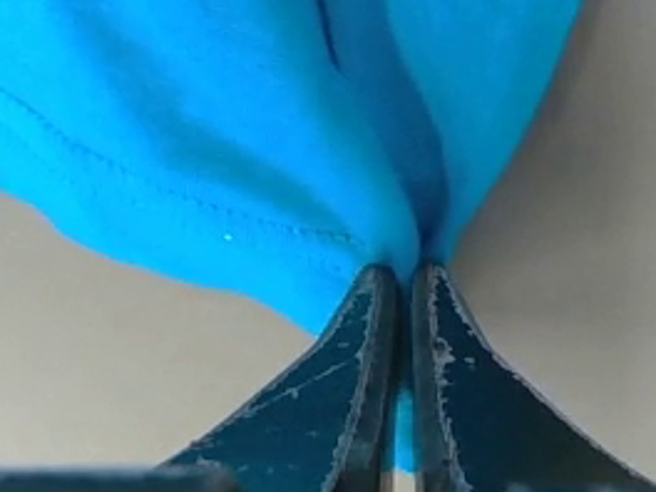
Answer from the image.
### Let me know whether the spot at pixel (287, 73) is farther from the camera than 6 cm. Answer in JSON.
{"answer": true}

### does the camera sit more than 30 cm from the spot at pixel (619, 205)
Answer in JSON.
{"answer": false}

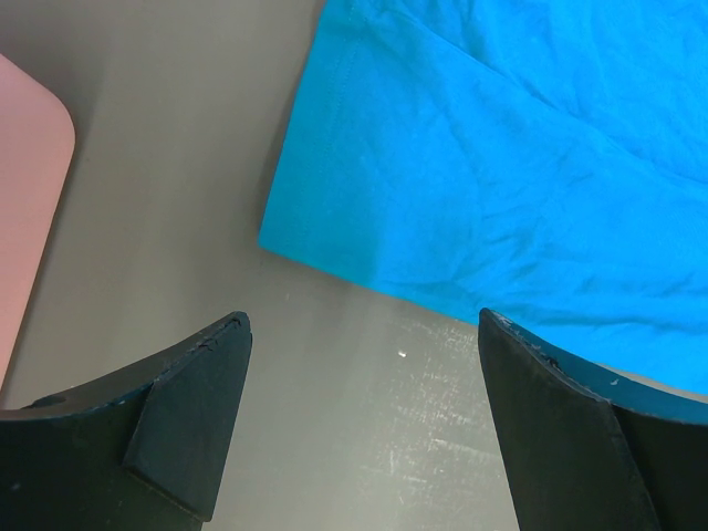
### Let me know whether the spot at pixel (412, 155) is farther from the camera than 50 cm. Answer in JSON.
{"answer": false}

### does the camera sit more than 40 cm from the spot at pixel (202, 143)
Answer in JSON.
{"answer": false}

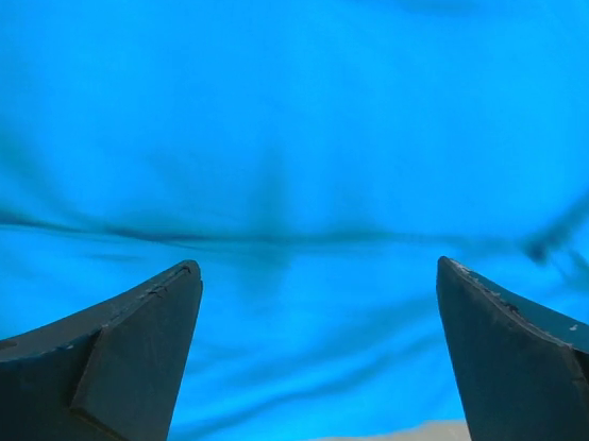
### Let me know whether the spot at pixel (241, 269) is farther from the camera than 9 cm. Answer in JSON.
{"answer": true}

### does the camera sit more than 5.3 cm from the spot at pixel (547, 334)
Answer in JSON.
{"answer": true}

